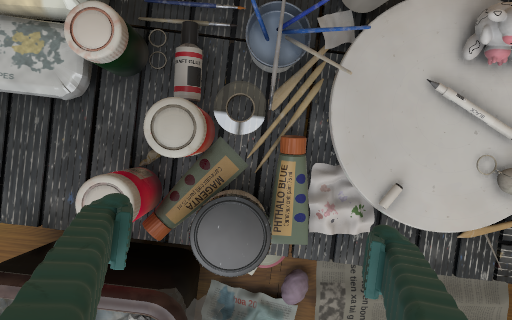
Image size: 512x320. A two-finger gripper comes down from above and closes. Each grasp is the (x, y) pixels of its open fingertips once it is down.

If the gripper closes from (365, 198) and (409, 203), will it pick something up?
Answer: Yes

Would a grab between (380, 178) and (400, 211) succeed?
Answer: Yes

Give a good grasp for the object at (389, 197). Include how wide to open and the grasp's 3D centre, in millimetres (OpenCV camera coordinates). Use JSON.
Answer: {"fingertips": [[379, 186], [401, 203]], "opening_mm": 34, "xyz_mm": [163, 42, 488]}

